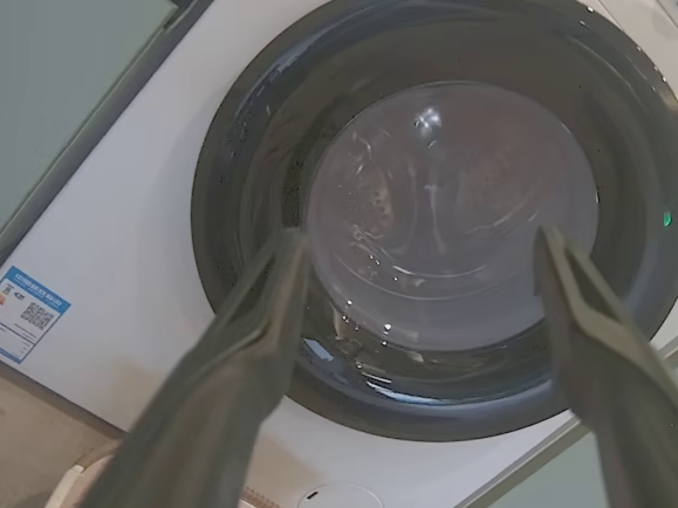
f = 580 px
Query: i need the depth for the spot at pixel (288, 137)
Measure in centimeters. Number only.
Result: 52.7
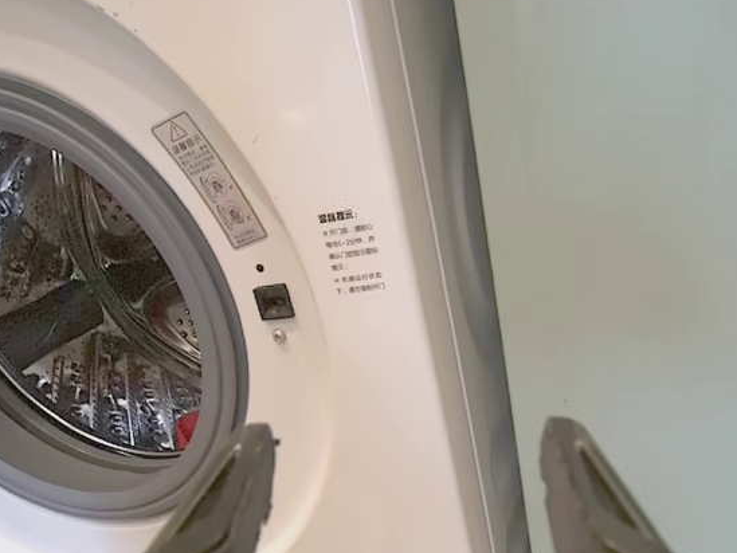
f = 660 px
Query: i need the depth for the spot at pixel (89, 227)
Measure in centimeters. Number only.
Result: 81.6
